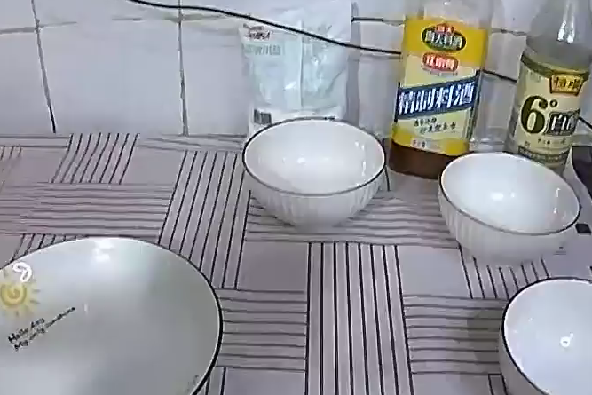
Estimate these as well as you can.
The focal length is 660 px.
the white bowl located at 313,172_width (meters)	0.12
camera-to-white packet located at 294,75 distance (meters)	0.58
